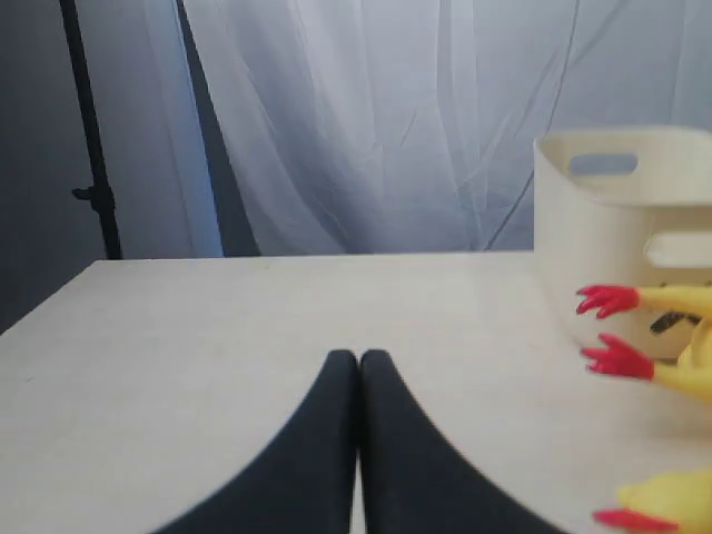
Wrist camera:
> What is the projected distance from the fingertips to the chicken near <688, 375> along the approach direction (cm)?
21.3 cm
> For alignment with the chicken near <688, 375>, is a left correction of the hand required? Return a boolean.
false
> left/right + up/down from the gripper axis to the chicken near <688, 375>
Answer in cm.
right by 22.0 cm and down by 14.0 cm
